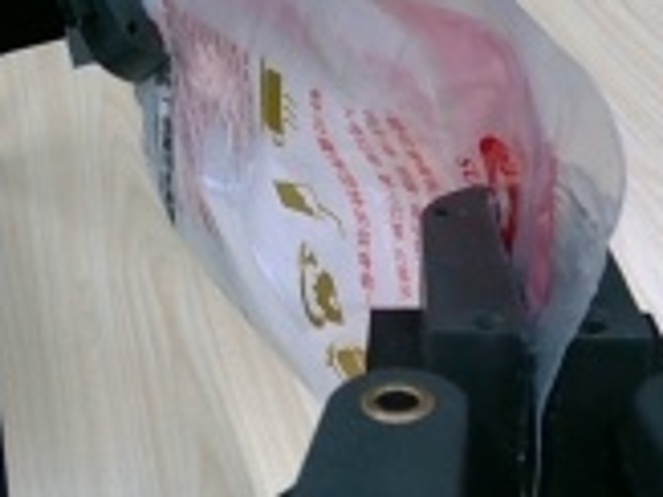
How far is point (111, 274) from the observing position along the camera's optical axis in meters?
0.396

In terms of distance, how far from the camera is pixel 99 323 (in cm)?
37.8

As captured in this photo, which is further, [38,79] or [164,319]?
[38,79]

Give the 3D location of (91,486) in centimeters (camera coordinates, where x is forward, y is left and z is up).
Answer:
(32.6, 8.3, -8.4)

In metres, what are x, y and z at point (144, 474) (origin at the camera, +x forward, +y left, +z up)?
(0.326, 0.065, -0.080)

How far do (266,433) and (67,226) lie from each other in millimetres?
155

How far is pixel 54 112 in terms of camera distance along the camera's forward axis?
1.596 feet

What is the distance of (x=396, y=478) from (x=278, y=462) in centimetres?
26.6

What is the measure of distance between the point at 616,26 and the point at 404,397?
1.521ft

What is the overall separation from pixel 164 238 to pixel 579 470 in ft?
1.133

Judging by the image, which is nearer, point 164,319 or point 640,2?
point 164,319

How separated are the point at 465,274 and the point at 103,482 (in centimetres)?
26.6

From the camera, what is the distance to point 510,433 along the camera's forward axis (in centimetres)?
8.1

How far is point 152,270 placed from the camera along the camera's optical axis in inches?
15.60

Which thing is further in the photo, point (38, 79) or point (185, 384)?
point (38, 79)

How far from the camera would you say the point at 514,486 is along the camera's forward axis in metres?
0.082

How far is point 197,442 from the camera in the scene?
33.2cm

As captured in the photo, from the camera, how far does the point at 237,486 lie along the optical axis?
12.50 inches

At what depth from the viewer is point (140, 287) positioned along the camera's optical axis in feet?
1.276

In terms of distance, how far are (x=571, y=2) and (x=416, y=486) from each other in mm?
493

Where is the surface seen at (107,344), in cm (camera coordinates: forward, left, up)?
(37.0, 8.9, -3.8)
